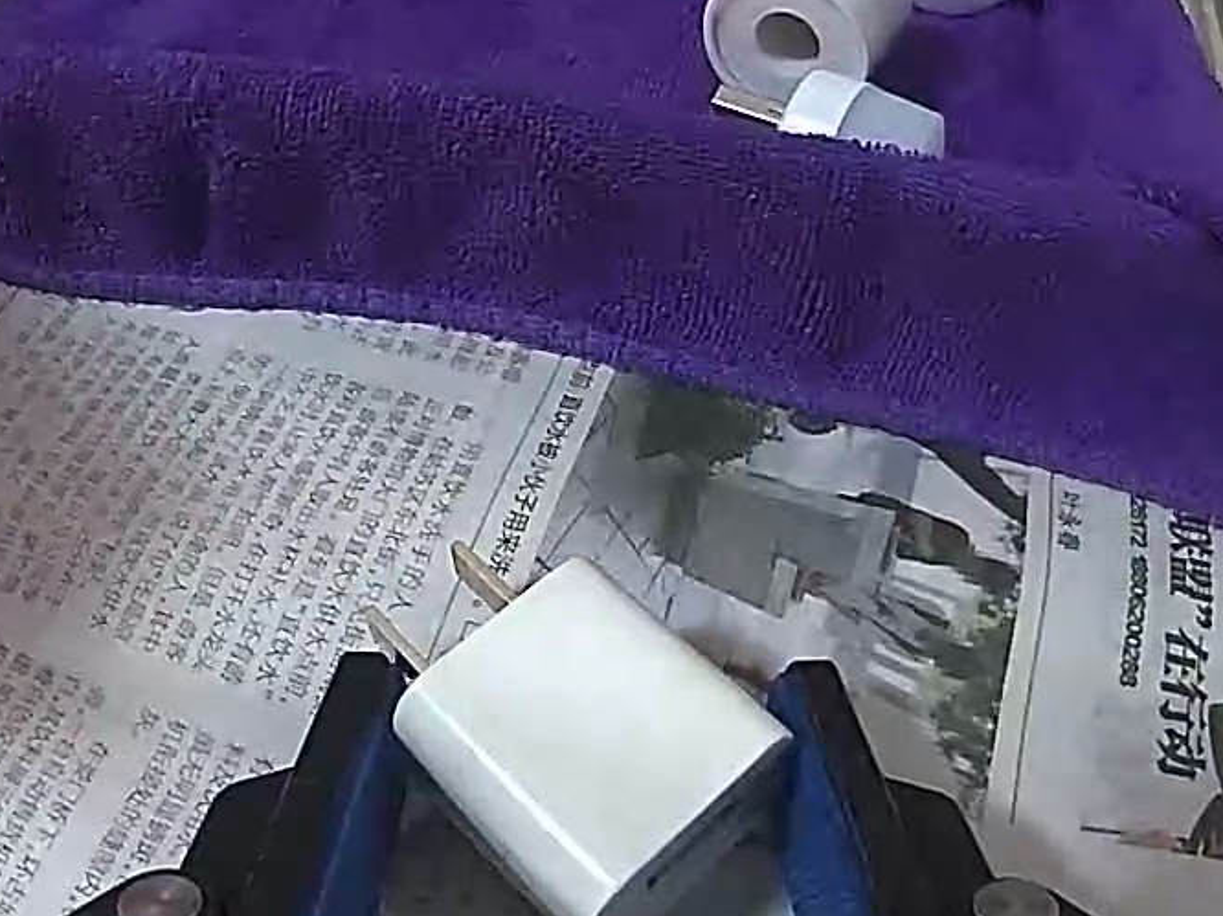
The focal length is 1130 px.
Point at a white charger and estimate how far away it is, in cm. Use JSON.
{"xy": [597, 760], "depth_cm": 9.9}
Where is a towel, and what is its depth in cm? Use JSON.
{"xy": [353, 72], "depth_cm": 14.0}
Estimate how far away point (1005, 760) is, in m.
0.12
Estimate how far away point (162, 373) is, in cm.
15.8
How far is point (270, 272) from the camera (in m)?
0.16
